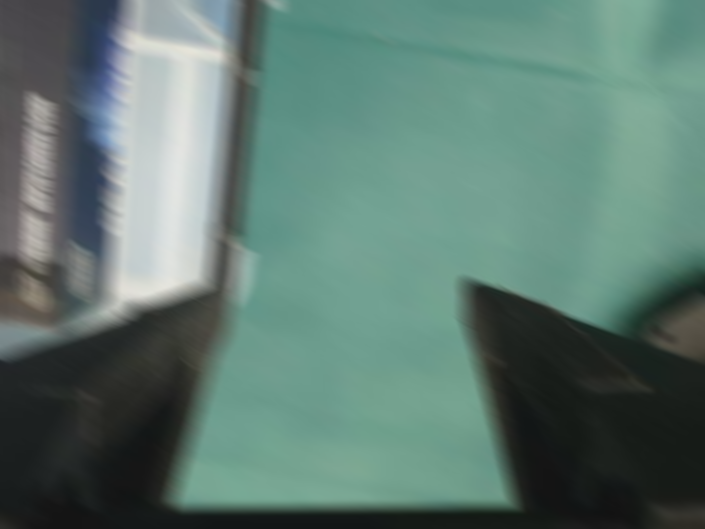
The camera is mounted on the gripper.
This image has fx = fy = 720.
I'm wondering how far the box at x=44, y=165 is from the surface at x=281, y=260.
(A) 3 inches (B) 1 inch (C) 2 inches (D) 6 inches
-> D
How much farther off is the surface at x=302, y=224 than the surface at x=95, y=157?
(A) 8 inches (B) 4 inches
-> B
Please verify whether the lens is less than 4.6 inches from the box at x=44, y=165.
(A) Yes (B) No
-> B
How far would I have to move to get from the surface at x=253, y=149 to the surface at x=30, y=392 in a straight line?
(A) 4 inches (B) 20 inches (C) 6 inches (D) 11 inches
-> D
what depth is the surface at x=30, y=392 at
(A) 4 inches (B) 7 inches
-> A
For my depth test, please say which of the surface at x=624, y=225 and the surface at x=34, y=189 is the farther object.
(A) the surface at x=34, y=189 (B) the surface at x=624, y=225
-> B
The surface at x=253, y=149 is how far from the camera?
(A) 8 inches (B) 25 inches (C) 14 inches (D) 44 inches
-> C
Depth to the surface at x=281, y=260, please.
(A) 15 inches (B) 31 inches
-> A
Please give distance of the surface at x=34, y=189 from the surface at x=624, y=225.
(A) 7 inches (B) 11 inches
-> B
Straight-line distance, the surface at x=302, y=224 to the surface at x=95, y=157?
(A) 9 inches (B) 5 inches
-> B
